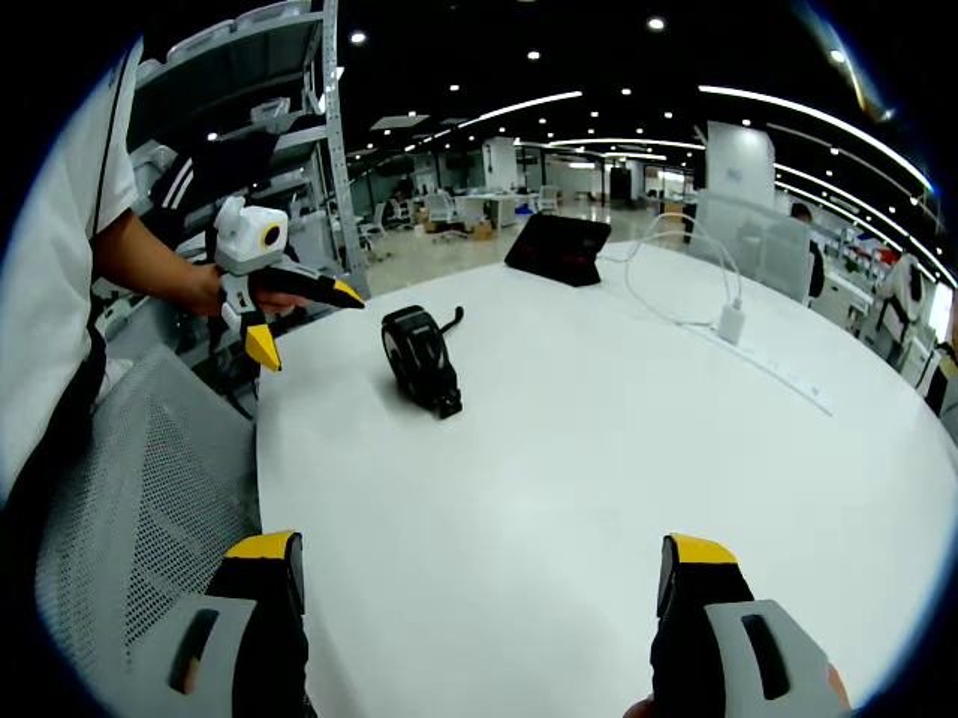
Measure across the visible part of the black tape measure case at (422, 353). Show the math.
Physical size ≈ 9.0 cm
Endpoints: (421, 404), (423, 310)
Size in pixels = √((423 - 421)² + (404 - 310)²) = 94 px
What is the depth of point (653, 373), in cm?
31.8
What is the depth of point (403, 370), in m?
0.307
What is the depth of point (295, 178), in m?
1.568
